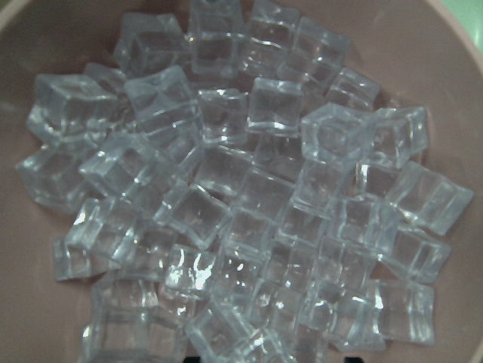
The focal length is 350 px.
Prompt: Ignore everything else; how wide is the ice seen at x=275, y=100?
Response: About 0.023 m.

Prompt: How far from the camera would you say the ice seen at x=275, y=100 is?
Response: It's roughly 0.154 m from the lens.

